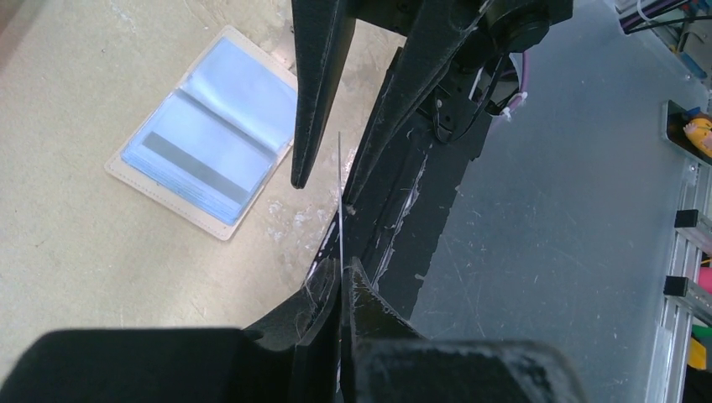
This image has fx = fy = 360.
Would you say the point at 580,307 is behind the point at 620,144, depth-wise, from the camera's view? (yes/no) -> No.
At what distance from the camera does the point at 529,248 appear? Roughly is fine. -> Approximately 44 cm.
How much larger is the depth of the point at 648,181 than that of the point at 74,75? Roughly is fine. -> Approximately 29 cm.
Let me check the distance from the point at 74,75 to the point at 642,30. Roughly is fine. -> Approximately 79 cm.
